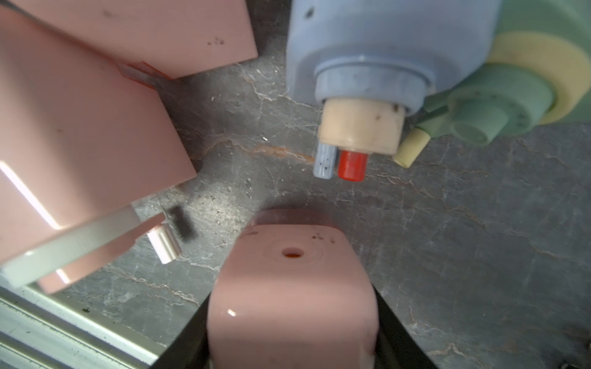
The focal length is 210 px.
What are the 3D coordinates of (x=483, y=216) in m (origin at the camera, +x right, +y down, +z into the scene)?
(0.132, 0.024, 0.141)

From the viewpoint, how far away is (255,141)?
12.9 cm

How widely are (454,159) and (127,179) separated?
0.176 meters

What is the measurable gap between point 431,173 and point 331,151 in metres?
0.077

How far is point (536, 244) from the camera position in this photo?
0.477 ft

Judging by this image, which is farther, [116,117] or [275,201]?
[275,201]

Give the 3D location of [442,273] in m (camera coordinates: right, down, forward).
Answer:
(0.107, 0.062, 0.146)

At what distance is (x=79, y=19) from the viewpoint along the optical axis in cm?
6.1

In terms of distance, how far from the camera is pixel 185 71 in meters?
0.111

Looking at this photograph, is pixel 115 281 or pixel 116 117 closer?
pixel 116 117

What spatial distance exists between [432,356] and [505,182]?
5.45 inches

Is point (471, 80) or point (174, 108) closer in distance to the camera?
point (471, 80)

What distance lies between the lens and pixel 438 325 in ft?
0.498

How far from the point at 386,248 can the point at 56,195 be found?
16.0 centimetres

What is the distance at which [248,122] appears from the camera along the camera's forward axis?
0.417 feet

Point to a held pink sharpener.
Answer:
[291,271]

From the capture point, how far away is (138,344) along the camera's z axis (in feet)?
0.479

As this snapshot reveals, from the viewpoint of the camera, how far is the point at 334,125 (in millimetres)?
63
